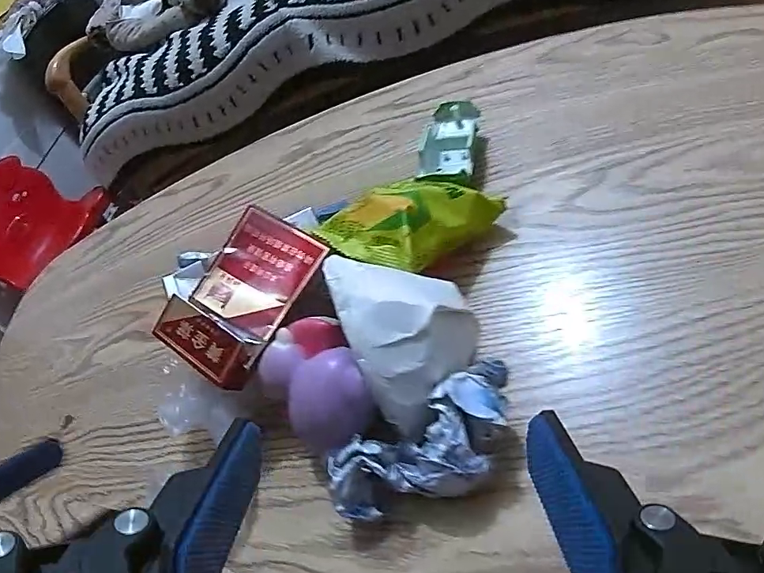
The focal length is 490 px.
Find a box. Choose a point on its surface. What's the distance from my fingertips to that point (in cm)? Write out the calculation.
Where the fingertips would meet: at (398, 437), depth ≈ 12.9 cm
Box: at (219, 329), depth ≈ 23.1 cm
Forward = object depth − fingertip depth = 23.1 − 12.9 = 10.2 cm
Right of the fingertips ≈ -8.9 cm
Down from the fingertips ≈ -2.4 cm
Straight-line distance = √(forward² + right² + down²) = √(10.2² + (-8.9)² + (-2.4)²) = 13.7 cm
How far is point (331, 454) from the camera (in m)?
0.208
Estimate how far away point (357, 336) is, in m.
0.184
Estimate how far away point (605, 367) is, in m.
0.203
